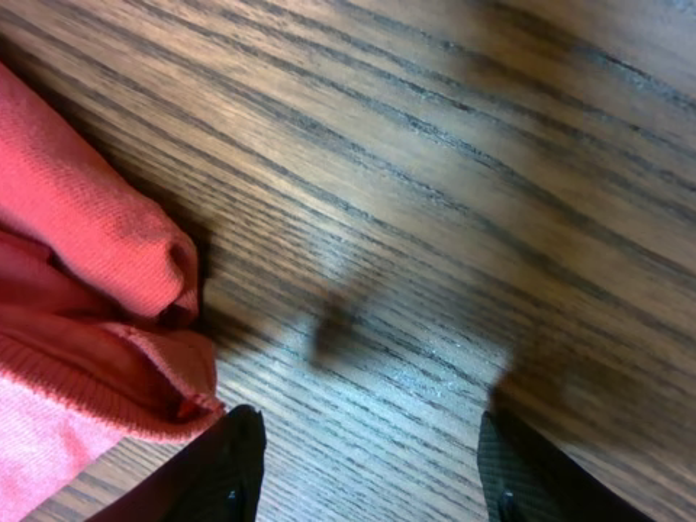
Question: How far off is the surface at (527, 209) from whoever took this picture?
Answer: Roughly 8.1 centimetres from the viewpoint.

Question: Tell me the distance from the camera to the surface at (99, 110).
Answer: Roughly 10.3 centimetres from the viewpoint.

Question: Guess how far the surface at (448, 231) is from the lens.
Answer: Around 8.7 centimetres.

